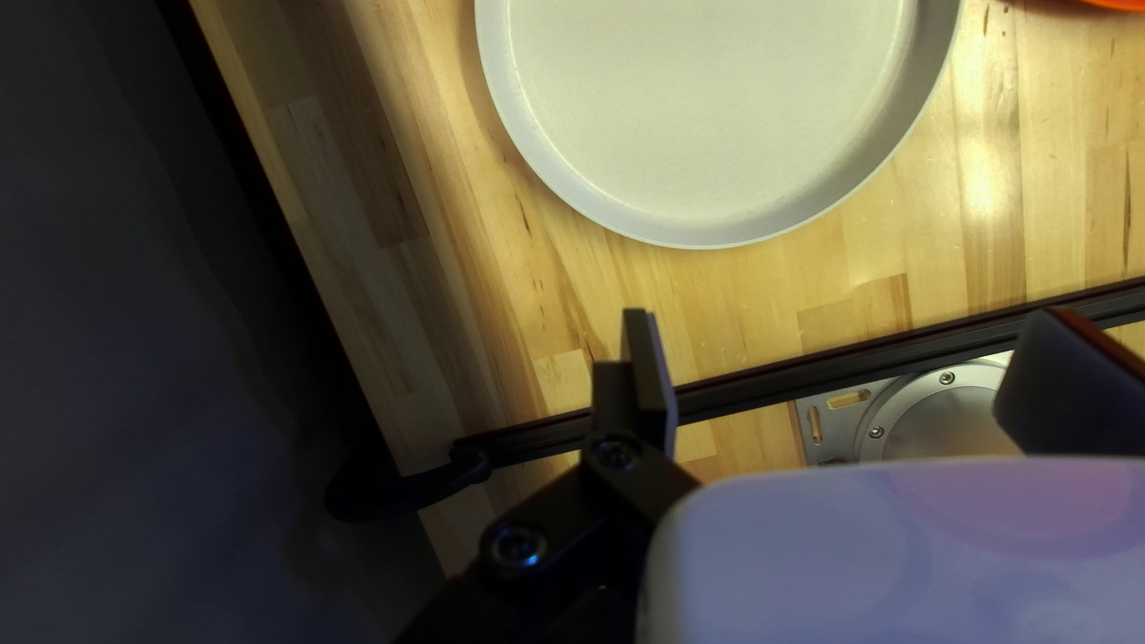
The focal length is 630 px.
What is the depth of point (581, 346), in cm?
41.9
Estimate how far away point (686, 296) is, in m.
0.405
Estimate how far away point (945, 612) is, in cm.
6.2
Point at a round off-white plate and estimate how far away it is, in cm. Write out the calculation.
Location: (705, 115)
Endpoints: (504, 124), (912, 124)
Size in pixels = 912 - 504 = 408 px
Physical size ≈ 22.3 cm
Depth = focal length · physical size / size in pixels = 630 · 22.3 / 408 = 34.4 cm
